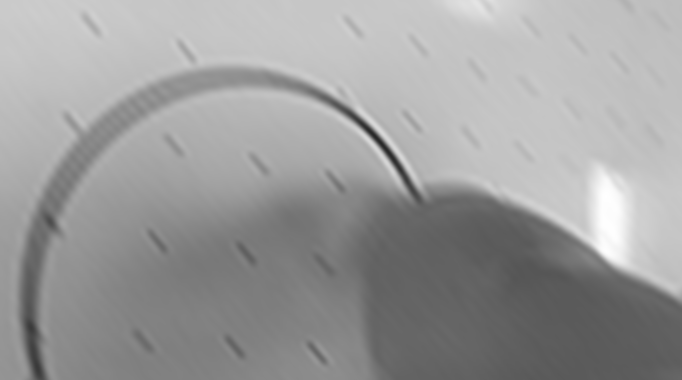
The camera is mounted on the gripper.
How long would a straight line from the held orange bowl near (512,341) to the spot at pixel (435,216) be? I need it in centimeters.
5.4
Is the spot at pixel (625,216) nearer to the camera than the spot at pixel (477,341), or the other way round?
spot at pixel (477,341)
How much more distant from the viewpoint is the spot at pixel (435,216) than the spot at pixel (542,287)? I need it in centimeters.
4.3
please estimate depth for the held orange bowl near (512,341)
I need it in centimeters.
8.7
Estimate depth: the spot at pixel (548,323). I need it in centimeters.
8.7
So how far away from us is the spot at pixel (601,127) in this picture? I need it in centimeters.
22.1
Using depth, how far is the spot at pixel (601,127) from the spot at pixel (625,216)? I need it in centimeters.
3.7
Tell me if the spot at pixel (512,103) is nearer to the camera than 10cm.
No
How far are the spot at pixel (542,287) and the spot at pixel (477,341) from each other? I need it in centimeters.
1.5
